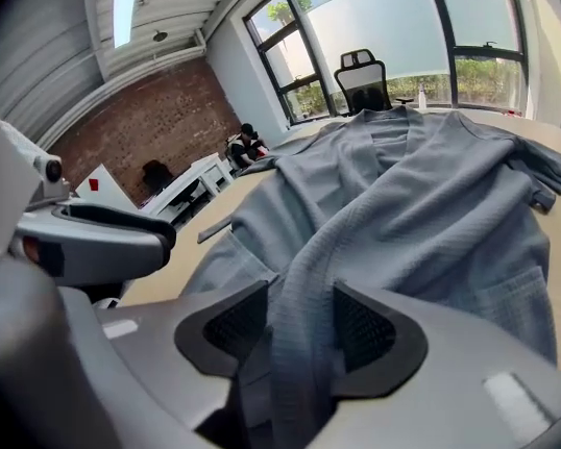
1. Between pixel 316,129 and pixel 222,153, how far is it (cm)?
300 cm
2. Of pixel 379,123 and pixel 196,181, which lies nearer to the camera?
pixel 379,123
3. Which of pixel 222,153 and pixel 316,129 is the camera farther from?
pixel 222,153
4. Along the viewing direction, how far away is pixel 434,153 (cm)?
15 cm
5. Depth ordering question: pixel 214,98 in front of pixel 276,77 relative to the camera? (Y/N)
N
